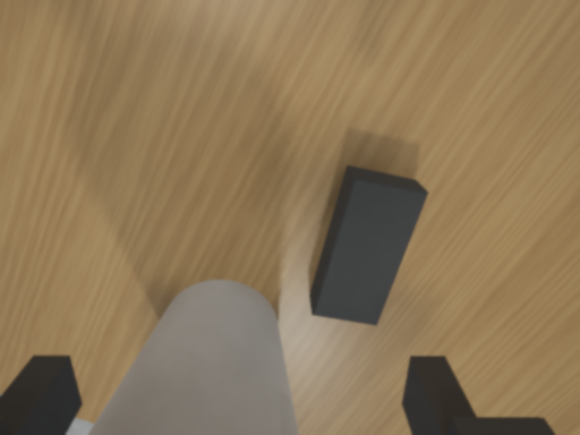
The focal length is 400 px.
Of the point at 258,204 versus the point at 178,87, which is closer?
the point at 178,87

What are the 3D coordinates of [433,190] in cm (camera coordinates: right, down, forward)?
(6.7, -1.2, 18.4)

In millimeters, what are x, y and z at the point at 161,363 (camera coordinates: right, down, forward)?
(-46, 52, 141)

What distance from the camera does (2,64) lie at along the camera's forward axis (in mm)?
156

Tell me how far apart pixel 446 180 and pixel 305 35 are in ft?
0.295

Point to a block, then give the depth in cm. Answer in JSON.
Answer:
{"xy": [365, 245], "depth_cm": 17.4}

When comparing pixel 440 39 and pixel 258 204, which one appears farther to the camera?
pixel 258 204

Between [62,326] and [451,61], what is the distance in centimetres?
22.7

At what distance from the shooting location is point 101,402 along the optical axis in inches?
9.14

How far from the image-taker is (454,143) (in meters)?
0.175

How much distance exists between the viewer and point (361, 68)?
0.528 feet

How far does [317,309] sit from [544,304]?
126 millimetres

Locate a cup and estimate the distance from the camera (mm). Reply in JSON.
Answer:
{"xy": [206, 370], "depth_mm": 135}

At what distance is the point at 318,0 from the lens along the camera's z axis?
151mm

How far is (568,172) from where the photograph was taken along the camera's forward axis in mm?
182

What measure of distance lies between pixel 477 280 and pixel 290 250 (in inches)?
3.89

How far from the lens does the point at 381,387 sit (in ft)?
0.769

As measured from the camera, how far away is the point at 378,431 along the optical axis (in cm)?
25.0

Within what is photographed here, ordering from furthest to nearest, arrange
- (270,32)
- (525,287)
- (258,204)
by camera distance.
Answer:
(525,287), (258,204), (270,32)
